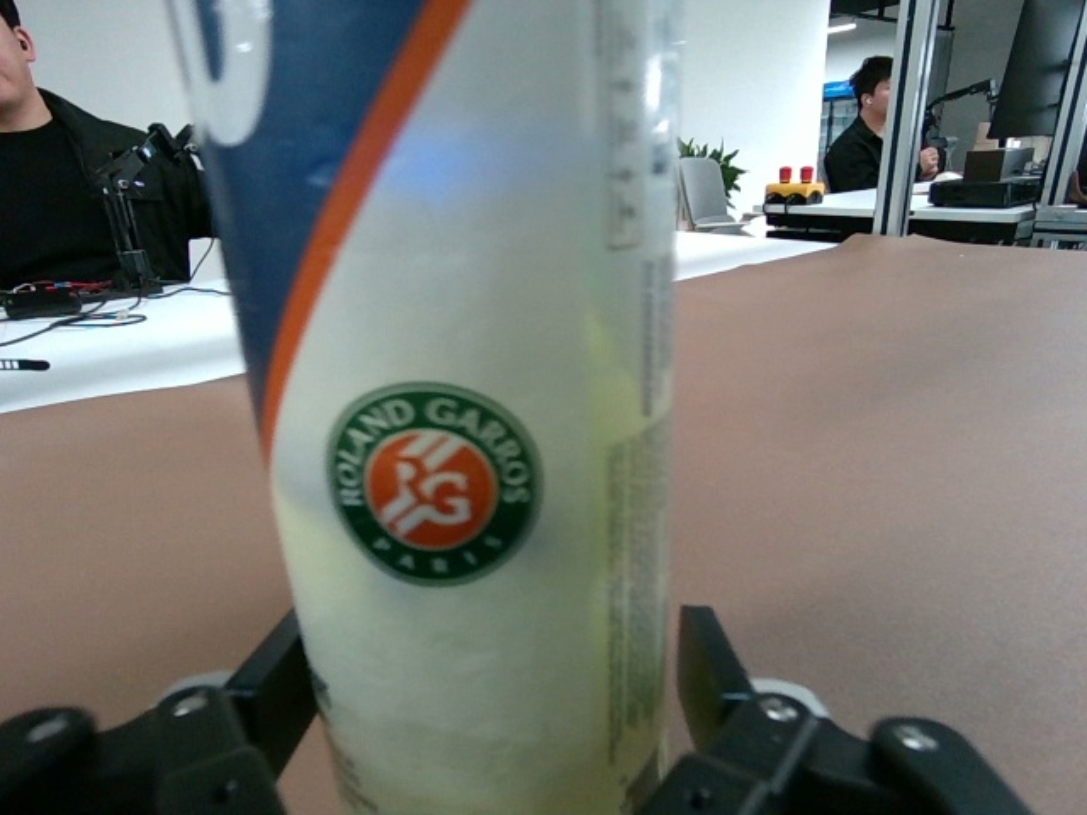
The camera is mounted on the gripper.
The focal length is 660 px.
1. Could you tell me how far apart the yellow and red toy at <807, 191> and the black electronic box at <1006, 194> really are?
54.5 cm.
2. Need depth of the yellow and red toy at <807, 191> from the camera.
195.0 cm.
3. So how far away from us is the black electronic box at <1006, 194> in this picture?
151.7 cm.
